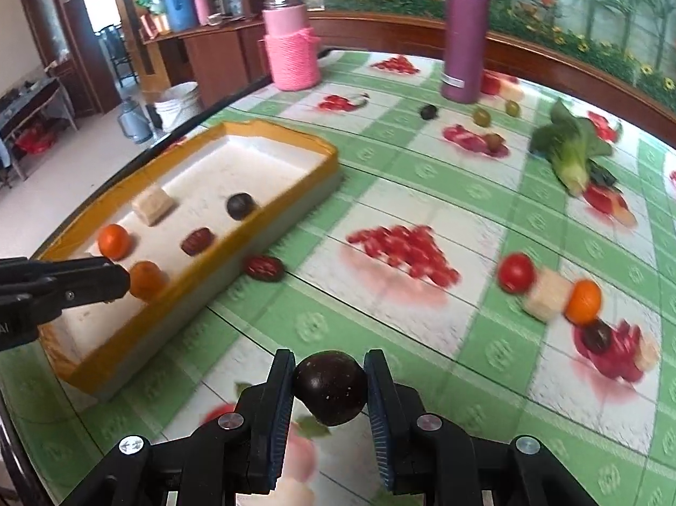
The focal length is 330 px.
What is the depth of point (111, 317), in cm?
24.0
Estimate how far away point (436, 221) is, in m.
0.274
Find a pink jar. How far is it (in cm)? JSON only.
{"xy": [290, 44], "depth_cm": 40.3}
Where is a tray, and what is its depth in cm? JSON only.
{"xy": [275, 215], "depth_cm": 25.2}
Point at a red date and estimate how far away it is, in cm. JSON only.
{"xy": [265, 266], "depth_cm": 24.1}
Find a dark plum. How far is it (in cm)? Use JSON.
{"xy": [330, 388], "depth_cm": 10.5}
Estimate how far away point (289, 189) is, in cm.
25.0
